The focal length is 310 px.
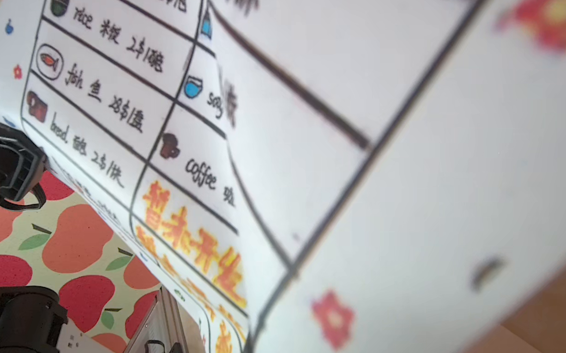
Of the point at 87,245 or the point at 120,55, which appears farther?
the point at 87,245

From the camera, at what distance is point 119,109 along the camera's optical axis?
0.336 ft

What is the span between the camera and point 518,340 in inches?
12.35

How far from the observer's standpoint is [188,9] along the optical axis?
0.312 ft

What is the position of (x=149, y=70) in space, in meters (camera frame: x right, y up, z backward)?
(-0.045, 0.033, -0.100)

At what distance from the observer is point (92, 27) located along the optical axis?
0.343 ft

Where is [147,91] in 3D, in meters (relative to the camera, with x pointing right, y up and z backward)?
(-0.046, 0.027, -0.100)

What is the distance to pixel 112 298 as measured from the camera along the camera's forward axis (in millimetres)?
878

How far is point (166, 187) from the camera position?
98mm

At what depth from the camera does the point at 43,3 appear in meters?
0.13

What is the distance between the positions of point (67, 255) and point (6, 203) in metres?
0.70

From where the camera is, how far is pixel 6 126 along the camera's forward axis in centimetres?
12.9

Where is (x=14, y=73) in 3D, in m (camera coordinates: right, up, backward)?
(-0.118, 0.043, -0.127)

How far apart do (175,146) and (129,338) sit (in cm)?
108.1

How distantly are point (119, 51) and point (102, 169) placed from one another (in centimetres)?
5.0

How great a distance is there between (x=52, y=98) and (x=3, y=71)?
2.7 cm

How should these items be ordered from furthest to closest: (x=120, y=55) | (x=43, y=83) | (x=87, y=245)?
(x=87, y=245) > (x=43, y=83) > (x=120, y=55)

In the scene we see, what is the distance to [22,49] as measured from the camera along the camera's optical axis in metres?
0.13

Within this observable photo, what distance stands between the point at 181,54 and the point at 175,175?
3.7 centimetres

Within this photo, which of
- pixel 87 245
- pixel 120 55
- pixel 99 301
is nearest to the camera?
pixel 120 55

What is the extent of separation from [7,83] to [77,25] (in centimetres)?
5.2

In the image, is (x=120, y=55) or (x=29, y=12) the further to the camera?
(x=29, y=12)

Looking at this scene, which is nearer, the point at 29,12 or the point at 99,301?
the point at 29,12
